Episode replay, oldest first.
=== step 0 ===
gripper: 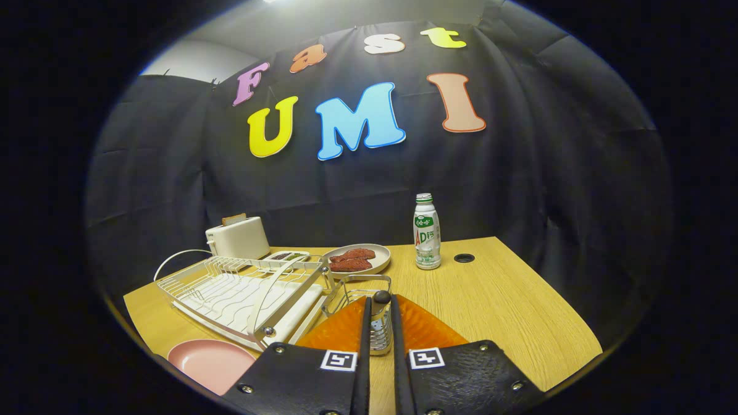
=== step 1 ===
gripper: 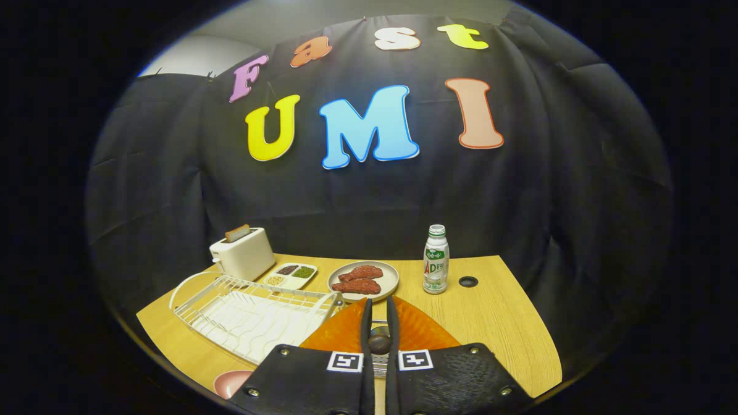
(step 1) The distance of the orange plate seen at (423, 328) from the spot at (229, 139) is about 112.9 centimetres.
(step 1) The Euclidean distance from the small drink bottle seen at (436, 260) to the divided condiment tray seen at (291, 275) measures 46.3 centimetres.
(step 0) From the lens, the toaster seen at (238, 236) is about 58.1 centimetres away.
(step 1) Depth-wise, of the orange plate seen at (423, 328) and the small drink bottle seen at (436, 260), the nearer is the orange plate.
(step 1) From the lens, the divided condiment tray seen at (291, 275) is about 59.9 centimetres away.
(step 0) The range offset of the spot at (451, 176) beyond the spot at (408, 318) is 51.0 centimetres.
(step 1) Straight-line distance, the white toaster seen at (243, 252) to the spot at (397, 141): 64.9 centimetres.
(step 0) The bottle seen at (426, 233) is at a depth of 42.7 centimetres.
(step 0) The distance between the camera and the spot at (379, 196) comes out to 69.0 centimetres.
